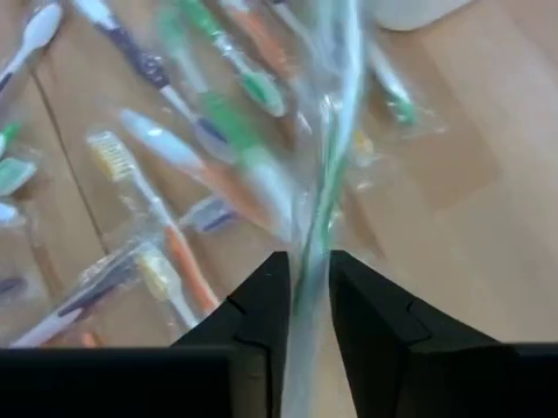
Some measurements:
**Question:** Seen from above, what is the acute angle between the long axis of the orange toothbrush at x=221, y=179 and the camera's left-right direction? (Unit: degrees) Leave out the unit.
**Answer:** 35

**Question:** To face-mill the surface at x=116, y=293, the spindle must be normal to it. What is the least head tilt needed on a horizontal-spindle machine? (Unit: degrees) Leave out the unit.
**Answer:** 90

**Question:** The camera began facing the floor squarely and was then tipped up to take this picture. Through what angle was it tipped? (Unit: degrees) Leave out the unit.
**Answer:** 12

